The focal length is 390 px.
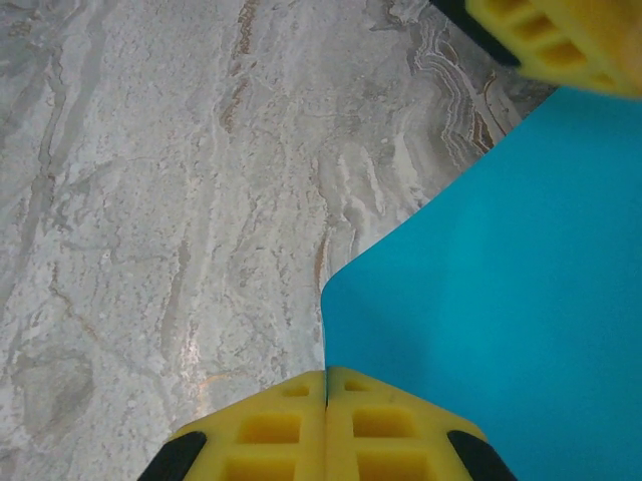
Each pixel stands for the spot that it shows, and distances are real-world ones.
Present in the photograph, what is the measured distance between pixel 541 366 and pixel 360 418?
0.207 ft

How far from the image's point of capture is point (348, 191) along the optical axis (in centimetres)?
15.6

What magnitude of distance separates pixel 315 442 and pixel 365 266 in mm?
78

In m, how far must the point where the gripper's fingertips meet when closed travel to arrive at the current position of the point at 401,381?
0.029

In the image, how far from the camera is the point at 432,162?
0.505ft

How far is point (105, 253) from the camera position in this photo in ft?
0.549

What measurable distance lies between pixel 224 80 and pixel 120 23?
0.109 meters

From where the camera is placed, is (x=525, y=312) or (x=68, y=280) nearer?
(x=525, y=312)

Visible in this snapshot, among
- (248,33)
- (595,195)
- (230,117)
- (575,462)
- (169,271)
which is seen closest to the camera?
(575,462)

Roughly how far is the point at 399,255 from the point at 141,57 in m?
0.199

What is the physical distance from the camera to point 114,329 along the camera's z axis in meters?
0.150

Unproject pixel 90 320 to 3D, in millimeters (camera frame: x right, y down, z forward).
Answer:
(-92, 31, 154)

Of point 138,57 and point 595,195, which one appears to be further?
point 138,57

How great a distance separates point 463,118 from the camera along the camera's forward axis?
160 millimetres

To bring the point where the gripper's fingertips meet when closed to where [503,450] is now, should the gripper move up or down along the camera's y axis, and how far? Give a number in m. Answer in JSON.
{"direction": "down", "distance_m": 0.019}

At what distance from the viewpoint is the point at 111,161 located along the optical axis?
193 millimetres

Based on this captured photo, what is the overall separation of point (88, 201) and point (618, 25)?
206 millimetres

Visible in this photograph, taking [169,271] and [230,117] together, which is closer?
[169,271]

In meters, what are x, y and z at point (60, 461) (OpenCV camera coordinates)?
(-0.088, 0.074, 0.131)

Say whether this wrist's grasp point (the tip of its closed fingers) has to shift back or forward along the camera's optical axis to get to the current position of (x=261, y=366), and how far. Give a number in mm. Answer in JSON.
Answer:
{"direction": "forward", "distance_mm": 38}

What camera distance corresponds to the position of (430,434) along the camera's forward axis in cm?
6.2

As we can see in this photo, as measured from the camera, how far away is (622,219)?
11.6cm

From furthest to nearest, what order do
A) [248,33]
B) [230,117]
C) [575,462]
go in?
[248,33]
[230,117]
[575,462]

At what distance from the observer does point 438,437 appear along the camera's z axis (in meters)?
0.061

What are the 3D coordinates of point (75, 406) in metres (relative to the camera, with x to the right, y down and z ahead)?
(-0.088, 0.059, 0.138)

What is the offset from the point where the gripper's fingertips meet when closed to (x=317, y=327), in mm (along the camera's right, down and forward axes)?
(-3, -6, 40)
